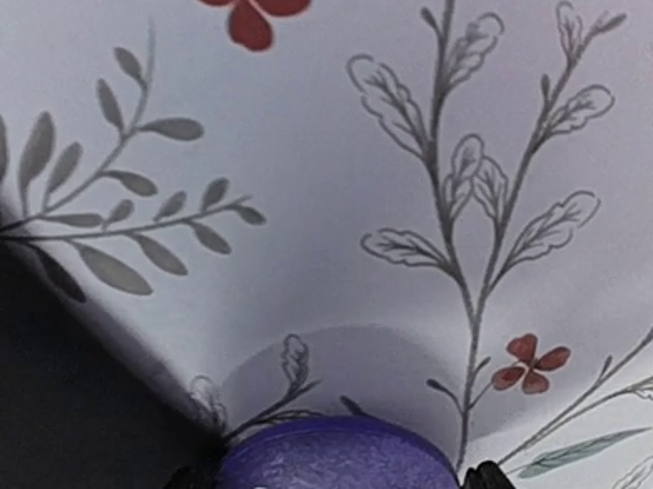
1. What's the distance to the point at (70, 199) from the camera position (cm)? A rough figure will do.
Depth: 9 centimetres.
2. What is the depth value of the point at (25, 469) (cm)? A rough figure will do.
Roughly 11 centimetres.
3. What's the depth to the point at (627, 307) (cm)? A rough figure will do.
About 9 centimetres.
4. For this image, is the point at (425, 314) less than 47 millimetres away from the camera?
No
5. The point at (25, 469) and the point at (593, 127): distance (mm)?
Looks like 133 millimetres.
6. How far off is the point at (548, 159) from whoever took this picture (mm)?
Somewhere near 82 millimetres.
